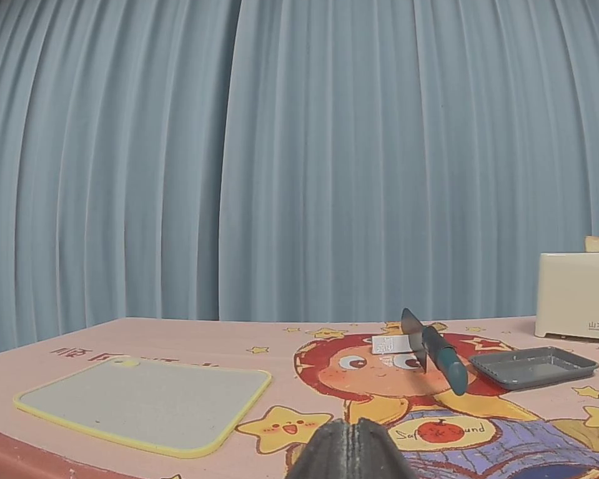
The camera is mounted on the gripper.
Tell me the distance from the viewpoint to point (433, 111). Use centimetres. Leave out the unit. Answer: 121.1
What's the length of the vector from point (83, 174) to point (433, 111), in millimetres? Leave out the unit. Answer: 1579
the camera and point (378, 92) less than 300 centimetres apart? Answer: Yes.
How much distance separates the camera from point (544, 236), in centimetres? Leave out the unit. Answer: 113.0
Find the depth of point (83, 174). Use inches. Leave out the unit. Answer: 54.8
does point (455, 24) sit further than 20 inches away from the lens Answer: Yes.
